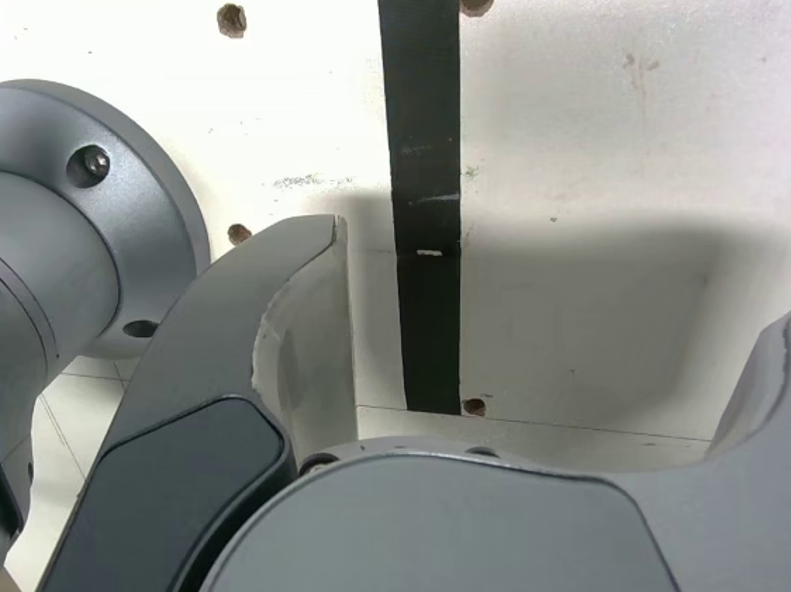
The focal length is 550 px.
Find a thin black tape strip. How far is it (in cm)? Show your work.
Location: (420, 186)
Opposite edges: (391, 183), (459, 183)
Apparent span = 459 - 391 = 68 px
Physical span ~ 1.9 cm
Distance from the camera = focal length * physical span / apparent span = 550 * 1.9 / 68 = 15.4 cm
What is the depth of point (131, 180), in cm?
16.8
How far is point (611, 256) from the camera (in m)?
0.158
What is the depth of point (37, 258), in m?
0.151
